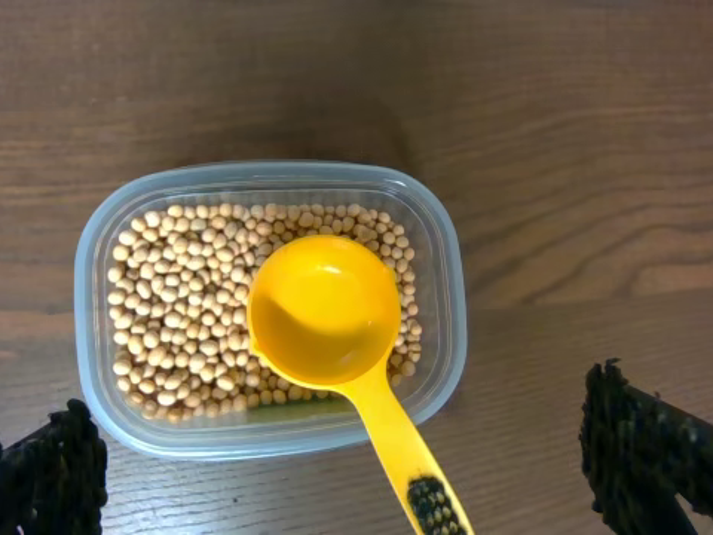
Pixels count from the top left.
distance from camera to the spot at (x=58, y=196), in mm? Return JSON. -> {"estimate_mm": 244}
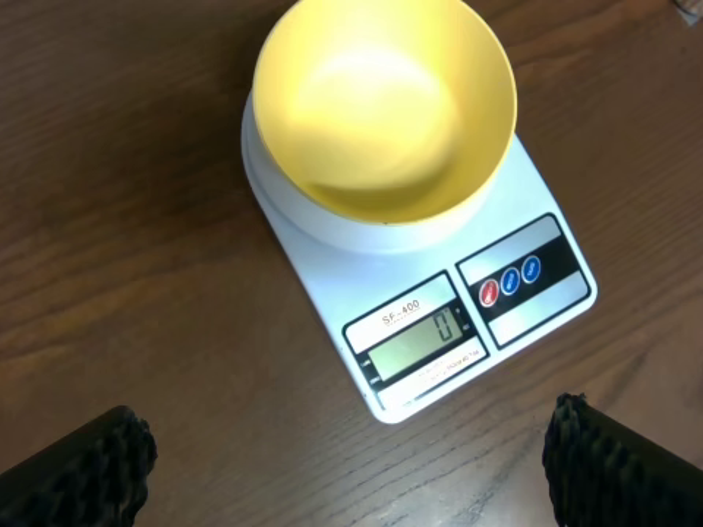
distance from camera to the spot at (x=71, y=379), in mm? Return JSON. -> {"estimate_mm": 260}
